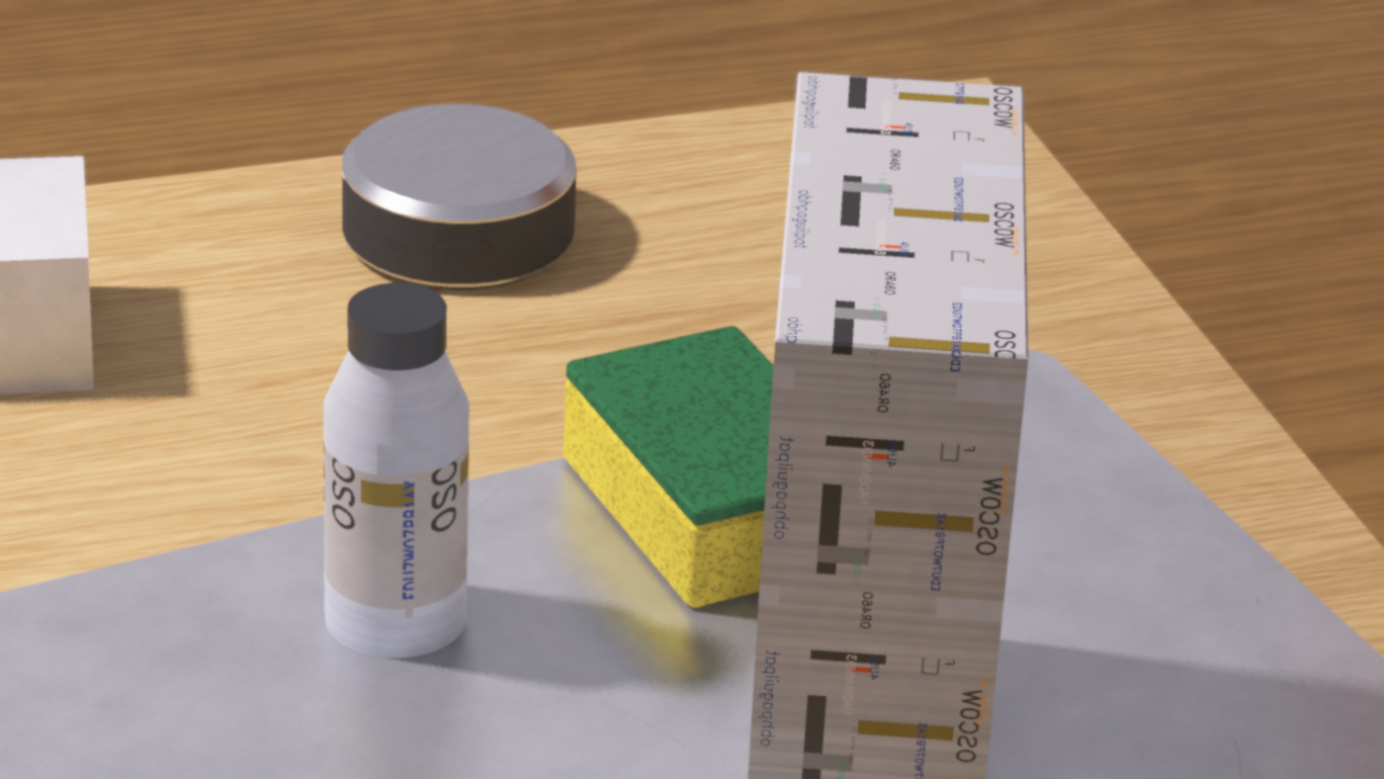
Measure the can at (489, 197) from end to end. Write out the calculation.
Real size ≈ 8.4 cm
Endpoints: (342, 197), (575, 197)
Size in the image = 575 − 342 = 233 px
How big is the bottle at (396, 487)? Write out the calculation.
Real size ≈ 11.9 cm
Endpoints: (396, 283), (396, 656)
Size in the image = 656 − 283 = 373 px
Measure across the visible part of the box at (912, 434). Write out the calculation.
Real size ≈ 6.5 cm
Endpoints: (770, 425), (1019, 441)
Size in the image = √((1019 − 770)² + (441 − 425)²) = 250 px
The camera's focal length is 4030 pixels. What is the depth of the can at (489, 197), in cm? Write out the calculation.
Depth = focal length × real size ÷ size in the image = 4030 × 8.4 ÷ 233 = 145.3 cm
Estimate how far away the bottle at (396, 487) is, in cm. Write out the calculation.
Depth = focal length × real size ÷ size in the image = 4030 × 11.9 ÷ 373 = 128.6 cm
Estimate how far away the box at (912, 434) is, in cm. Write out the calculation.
Depth = focal length × real size ÷ size in the image = 4030 × 6.5 ÷ 250 = 104.8 cm
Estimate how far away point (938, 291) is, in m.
1.068
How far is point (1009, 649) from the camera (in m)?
1.268
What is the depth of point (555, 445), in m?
1.360
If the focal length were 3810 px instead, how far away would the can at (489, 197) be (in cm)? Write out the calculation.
Depth = focal length × real size ÷ size in the image = 3810 × 8.4 ÷ 233 = 137.4 cm
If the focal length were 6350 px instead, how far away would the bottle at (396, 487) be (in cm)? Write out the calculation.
Depth = focal length × real size ÷ size in the image = 6350 × 11.9 ÷ 373 = 202.6 cm
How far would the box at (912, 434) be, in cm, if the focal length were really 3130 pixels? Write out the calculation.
Depth = focal length × real size ÷ size in the image = 3130 × 6.5 ÷ 250 = 81.4 cm
